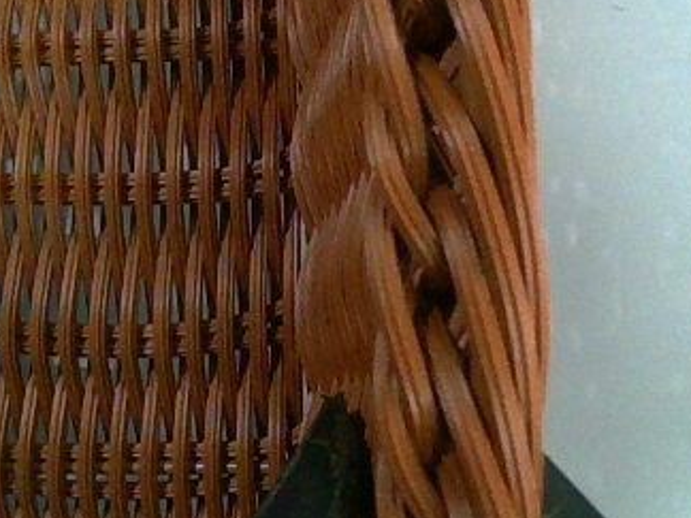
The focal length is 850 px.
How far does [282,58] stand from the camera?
13.4 cm

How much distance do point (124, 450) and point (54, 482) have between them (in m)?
0.01

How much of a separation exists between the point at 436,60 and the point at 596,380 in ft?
0.24

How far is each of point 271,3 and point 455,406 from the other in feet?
0.29

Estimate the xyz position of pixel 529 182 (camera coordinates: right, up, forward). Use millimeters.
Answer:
(16, 7, 73)

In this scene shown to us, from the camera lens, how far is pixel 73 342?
0.14 m

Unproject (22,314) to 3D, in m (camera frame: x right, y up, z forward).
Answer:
(-0.054, -0.009, 0.141)

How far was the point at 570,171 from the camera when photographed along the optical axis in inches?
5.29

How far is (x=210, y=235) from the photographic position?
0.13 meters

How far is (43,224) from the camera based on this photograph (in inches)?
5.61

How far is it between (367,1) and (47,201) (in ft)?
0.27

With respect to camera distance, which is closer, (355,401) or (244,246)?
(355,401)

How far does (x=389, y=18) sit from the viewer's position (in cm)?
7.6

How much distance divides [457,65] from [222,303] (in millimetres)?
69

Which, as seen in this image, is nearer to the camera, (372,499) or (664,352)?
(372,499)

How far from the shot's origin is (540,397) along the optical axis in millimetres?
71

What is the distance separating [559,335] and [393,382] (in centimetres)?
6.8

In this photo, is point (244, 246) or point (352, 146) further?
point (244, 246)

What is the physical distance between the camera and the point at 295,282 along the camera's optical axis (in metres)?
0.13

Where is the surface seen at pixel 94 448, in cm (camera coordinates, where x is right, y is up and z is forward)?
(-4.0, -3.0, 13.5)

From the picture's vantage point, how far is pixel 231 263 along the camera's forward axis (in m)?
0.13
